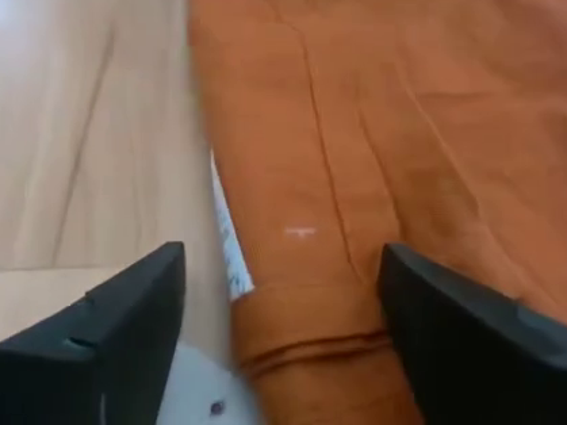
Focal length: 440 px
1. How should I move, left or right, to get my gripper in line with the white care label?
Left
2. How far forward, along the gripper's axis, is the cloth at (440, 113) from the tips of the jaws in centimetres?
5.2 centimeters
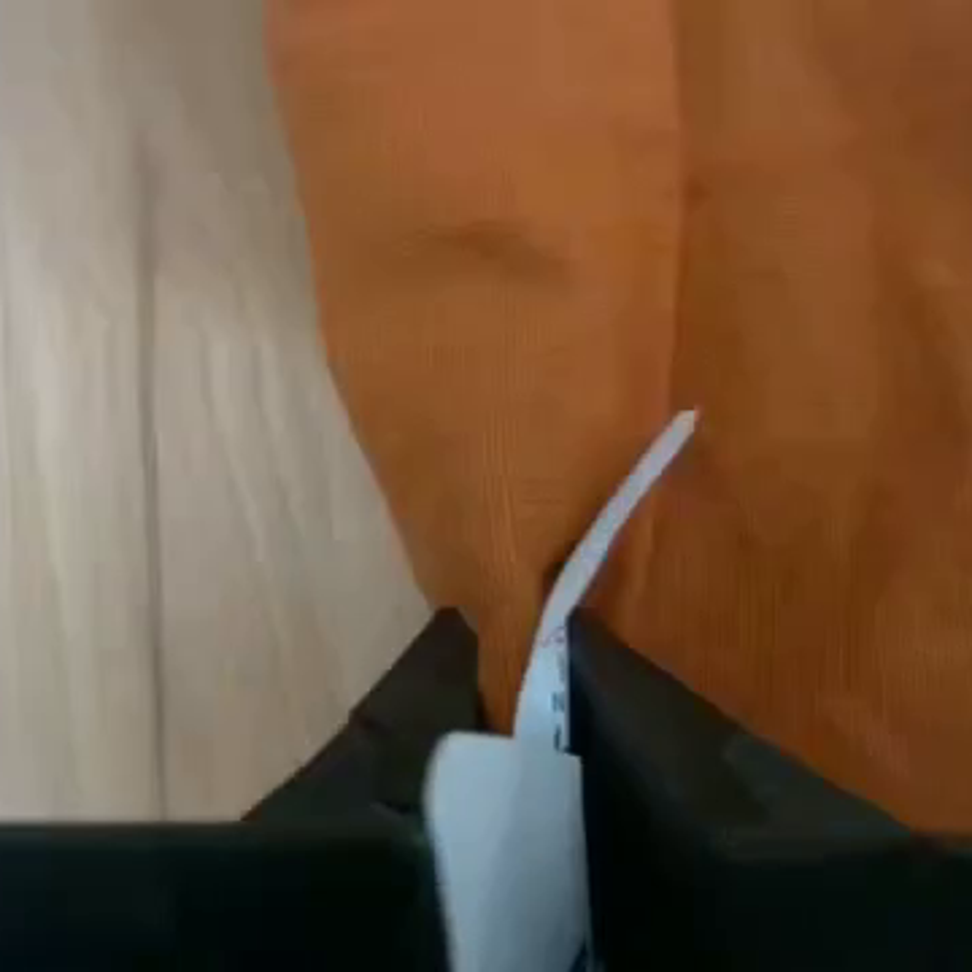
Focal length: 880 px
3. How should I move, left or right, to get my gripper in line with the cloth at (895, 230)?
Right
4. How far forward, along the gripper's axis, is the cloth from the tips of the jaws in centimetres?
2.3 centimeters
